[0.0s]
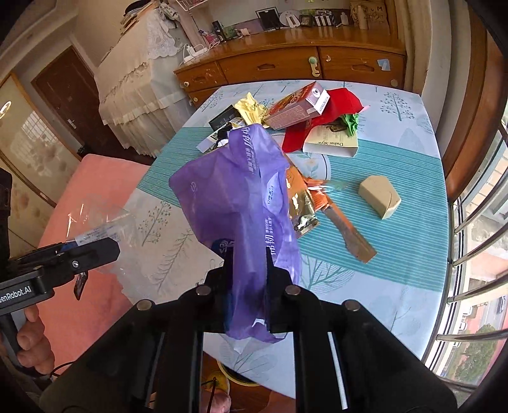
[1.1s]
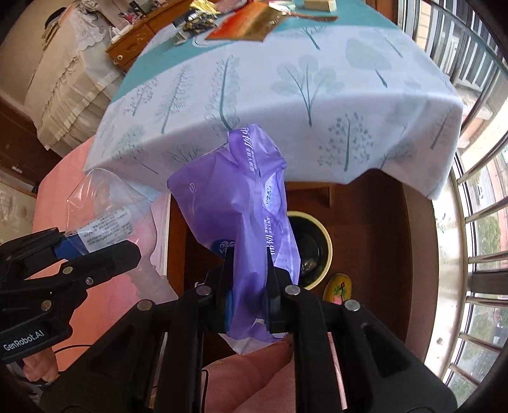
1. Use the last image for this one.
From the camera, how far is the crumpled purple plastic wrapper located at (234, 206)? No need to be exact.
roughly 102mm
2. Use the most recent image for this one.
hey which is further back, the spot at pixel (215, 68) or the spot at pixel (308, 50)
the spot at pixel (215, 68)
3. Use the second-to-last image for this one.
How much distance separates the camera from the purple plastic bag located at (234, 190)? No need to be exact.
roughly 101mm
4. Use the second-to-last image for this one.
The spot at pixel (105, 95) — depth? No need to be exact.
roughly 1505mm
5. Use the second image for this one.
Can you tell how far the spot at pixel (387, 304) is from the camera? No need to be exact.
roughly 583mm
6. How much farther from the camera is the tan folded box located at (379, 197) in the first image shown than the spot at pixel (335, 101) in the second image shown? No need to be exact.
49mm
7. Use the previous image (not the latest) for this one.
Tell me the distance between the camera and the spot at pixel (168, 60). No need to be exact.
roughly 981mm
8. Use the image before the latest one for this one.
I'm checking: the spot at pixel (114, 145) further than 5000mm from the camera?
nope
